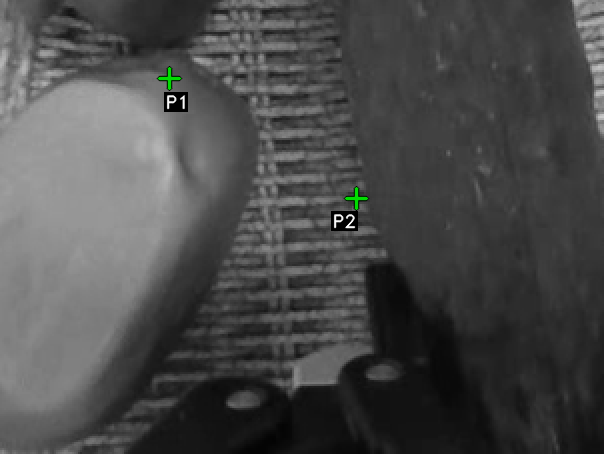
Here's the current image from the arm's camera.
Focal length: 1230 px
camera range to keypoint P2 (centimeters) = 26.9
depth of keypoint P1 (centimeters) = 24.0
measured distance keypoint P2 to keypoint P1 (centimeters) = 5.3
